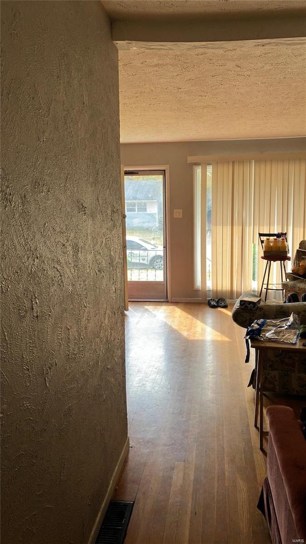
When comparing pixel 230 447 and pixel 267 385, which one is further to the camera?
pixel 267 385

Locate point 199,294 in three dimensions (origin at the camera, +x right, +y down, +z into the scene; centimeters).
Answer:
(76, 36, 668)

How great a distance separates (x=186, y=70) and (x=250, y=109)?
5.01 feet

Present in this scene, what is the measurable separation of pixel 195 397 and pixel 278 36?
2.53 metres

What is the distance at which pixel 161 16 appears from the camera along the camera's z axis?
2.12 metres

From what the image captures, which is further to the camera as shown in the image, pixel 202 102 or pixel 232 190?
pixel 232 190

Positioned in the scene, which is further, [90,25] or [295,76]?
[295,76]

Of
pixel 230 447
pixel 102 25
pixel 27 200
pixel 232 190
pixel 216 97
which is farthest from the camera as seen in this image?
pixel 232 190

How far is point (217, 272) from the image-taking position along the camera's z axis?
655cm

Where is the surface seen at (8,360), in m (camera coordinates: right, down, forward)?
(-0.37, 0.23, 1.06)

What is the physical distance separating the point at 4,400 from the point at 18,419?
0.11m

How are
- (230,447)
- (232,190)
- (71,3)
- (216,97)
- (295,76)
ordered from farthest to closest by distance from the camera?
(232,190) → (216,97) → (295,76) → (230,447) → (71,3)

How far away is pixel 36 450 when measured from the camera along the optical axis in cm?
124

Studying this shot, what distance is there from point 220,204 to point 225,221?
273 millimetres

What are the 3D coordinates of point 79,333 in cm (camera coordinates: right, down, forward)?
(-29, 24, 163)

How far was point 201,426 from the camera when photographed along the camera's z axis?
2850 mm

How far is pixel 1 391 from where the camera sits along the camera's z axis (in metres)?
1.02

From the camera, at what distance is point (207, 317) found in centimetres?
575

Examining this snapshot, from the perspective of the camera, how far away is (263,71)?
9.68ft

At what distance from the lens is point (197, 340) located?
4762 mm

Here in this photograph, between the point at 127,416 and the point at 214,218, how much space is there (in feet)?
13.8

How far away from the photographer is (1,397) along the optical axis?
1.02 metres

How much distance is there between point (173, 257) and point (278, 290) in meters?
1.71
